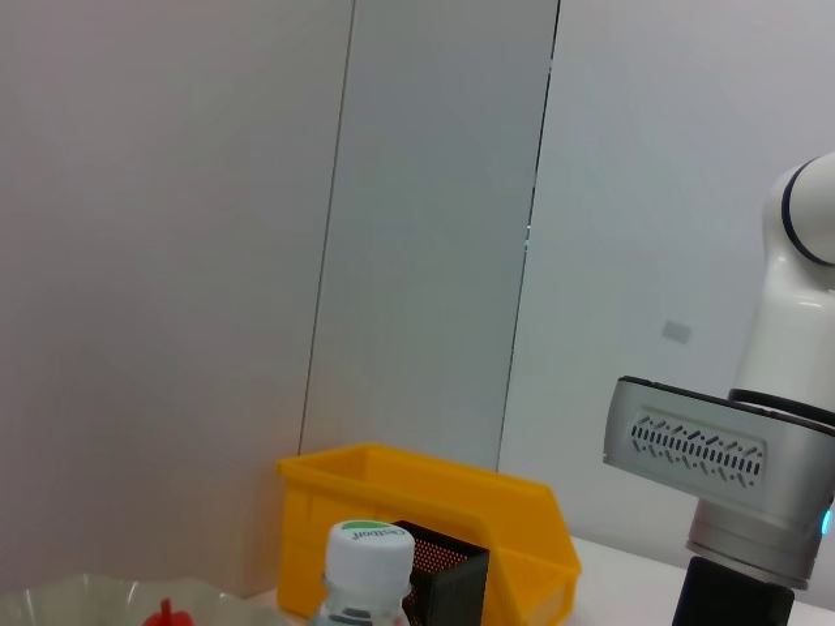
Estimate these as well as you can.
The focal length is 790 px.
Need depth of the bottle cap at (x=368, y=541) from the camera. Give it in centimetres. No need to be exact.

28

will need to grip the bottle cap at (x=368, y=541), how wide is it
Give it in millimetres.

30

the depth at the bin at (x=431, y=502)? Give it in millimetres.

562

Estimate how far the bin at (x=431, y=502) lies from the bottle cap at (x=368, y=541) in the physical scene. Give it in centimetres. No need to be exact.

29

